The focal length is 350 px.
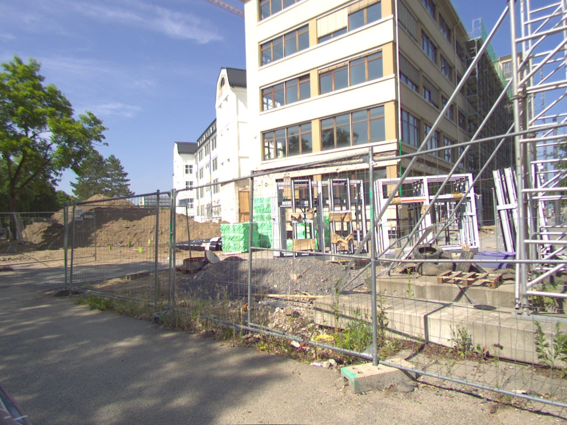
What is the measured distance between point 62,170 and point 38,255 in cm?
611

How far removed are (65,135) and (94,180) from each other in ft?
211

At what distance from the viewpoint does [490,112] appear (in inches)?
218

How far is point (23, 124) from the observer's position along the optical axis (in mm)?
22760

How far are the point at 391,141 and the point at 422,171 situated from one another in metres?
6.11

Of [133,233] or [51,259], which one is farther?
[133,233]

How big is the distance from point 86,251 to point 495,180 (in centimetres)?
1816

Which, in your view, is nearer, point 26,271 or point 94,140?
point 26,271

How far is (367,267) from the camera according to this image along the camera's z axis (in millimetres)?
10303

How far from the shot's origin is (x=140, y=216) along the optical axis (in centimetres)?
2324

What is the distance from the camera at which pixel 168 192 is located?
5.53m

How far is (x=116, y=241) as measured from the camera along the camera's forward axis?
20.9 meters

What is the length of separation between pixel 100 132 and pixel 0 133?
593 centimetres

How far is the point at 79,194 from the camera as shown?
76005 millimetres

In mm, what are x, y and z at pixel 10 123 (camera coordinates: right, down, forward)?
(-16257, -5182, 20504)

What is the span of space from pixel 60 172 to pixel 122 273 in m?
17.4

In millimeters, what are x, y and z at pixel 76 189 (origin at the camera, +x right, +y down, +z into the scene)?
(-45448, -4991, 76250)

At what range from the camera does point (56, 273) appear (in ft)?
38.0

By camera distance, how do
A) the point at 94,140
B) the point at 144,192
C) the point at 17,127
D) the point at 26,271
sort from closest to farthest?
the point at 144,192
the point at 26,271
the point at 17,127
the point at 94,140

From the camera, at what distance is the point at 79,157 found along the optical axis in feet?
72.3

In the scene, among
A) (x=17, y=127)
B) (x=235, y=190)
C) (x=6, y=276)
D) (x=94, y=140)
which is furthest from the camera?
(x=235, y=190)

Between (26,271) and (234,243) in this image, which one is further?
(234,243)

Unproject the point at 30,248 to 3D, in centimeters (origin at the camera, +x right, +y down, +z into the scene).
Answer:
(-1485, 203, 2029)
